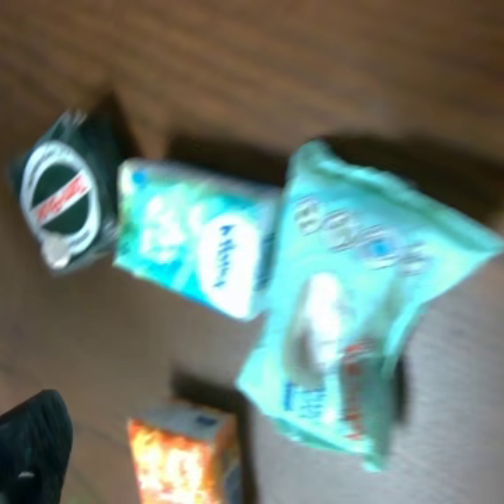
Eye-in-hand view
Q1. Compared with the jaws, is the snack bag at pixel (184, 436) on the left or the right?
A1. left

Q2. Compared with the jaws, is the teal packet at pixel (377, 247) on the left or the right?
A2. right

Q3. Relative to the claw's center line in the wrist camera, how far up or down is the snack bag at pixel (184, 436)?
A3. 9.9 cm down

